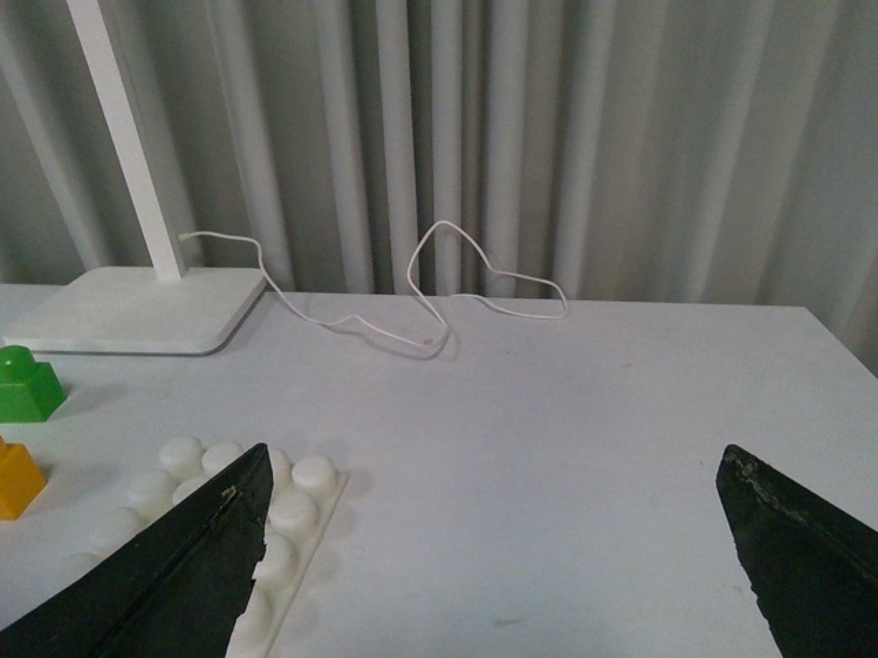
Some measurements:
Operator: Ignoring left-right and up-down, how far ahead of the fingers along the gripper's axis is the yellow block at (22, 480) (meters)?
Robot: 0.179 m
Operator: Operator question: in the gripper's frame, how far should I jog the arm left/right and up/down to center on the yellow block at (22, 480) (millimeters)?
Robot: left by 279 mm, down by 187 mm
